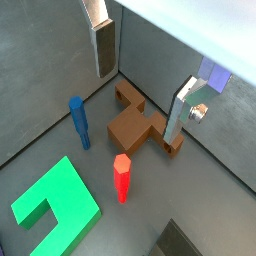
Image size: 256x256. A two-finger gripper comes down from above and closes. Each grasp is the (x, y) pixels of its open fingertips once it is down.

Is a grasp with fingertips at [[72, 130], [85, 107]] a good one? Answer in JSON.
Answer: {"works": true}

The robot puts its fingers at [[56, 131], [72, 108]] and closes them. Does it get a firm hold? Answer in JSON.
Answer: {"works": false, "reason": "slips"}

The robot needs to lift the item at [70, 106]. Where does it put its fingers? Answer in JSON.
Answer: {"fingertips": [[67, 123], [91, 113]]}

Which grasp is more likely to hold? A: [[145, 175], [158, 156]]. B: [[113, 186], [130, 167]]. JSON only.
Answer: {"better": "B", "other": "misses"}

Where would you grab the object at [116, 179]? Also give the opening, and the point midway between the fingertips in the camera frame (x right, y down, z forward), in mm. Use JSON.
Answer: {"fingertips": [[106, 177], [136, 176]], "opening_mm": 43, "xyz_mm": [-4, 52, 225]}

